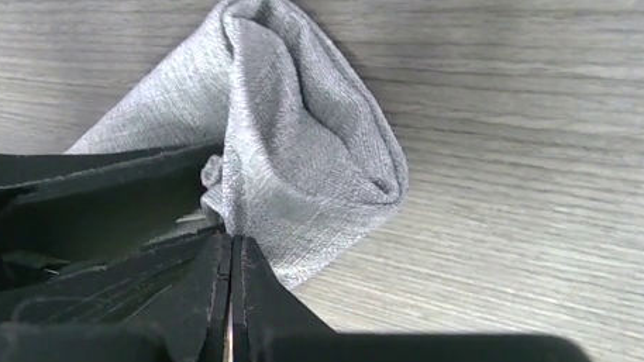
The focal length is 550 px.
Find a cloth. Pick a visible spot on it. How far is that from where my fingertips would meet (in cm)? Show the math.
Where the fingertips would meet: at (231, 246), depth ≈ 14.9 cm
Cloth: at (310, 173), depth ≈ 15.1 cm
Forward = object depth - fingertip depth = 15.1 - 14.9 = 0.2 cm
Right of the fingertips ≈ 2.2 cm
Down from the fingertips ≈ -2.0 cm
Distance = √(forward² + right² + down²) = √(0.2² + 2.2² + (-2.0)²) = 3.0 cm
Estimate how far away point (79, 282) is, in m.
0.136
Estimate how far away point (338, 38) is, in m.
0.158
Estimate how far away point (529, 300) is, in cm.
16.2
